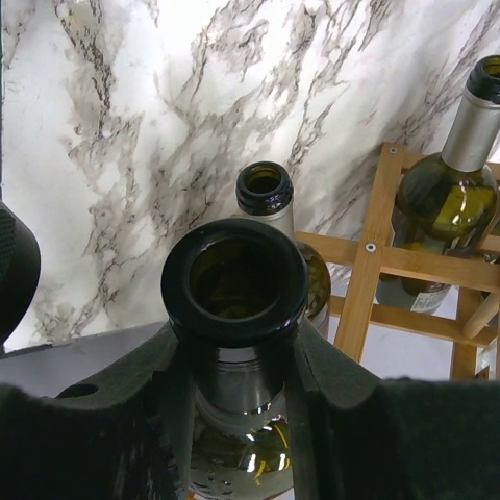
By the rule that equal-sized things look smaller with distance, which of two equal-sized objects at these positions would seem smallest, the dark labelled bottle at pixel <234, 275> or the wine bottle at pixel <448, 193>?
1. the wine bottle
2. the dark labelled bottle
1.
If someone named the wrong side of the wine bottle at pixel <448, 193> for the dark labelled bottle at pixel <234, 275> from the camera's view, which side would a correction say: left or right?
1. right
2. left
2.
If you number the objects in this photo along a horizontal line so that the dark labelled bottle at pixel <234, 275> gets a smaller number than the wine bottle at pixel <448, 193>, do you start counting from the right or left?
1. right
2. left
2.
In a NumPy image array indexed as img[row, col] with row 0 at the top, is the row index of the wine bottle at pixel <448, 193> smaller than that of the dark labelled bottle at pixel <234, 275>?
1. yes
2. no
1.
